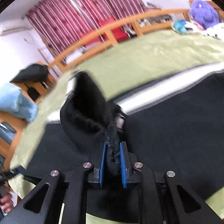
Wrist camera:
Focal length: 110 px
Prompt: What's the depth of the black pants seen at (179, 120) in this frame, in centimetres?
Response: 15.6 centimetres

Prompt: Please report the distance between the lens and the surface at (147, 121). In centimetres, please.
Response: 19.0 centimetres

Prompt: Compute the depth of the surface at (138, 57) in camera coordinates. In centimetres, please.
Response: 47.9 centimetres

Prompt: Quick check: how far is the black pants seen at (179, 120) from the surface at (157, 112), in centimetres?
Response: 4.7 centimetres

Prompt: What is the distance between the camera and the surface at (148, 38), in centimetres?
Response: 69.8 centimetres

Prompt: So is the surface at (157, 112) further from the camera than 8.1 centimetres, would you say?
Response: yes

